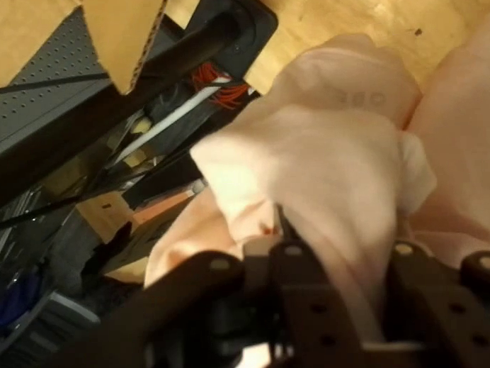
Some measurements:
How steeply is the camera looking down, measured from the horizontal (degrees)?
43
